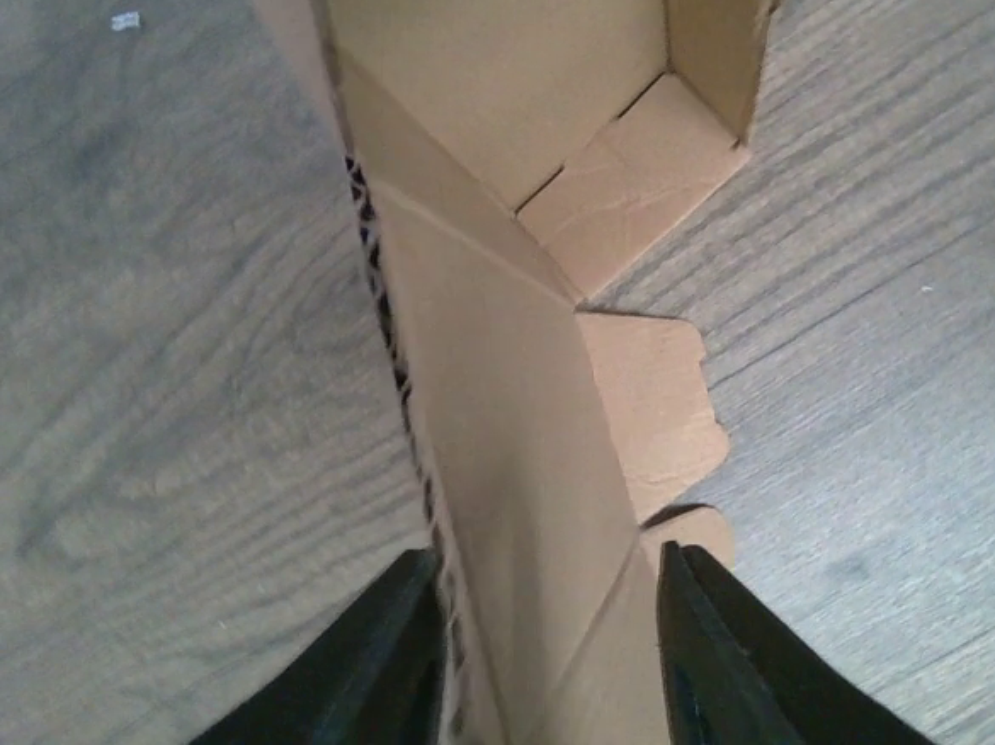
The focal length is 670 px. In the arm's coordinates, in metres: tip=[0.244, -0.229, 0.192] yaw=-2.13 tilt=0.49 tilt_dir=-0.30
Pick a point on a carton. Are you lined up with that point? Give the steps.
Carton: at (568, 170)
Spot straight below the gripper: (614, 446)
Gap right in the picture ~ -0.017 m
Gap up in the picture ~ 0.114 m
Picture right, in the arm's axes = (cos(yaw), sin(yaw)) = (cos(-2.13), sin(-2.13)) = (-0.531, -0.848)
Picture up, in the arm's axes = (-sin(yaw), cos(yaw)) = (0.848, -0.531)
Move = gap right * picture right + gap up * picture up = -0.017 * (-0.531, -0.848) + 0.114 * (0.848, -0.531) = (0.106, -0.046) m
Goal = tip + move = (0.244, -0.229) + (0.106, -0.046) = (0.350, -0.275) m
Length of the move = sqrt(0.106**2 + (-0.046)**2) = 0.116 m
Lined up (within 0.02 m)? 0.116 >= 0.02, so no
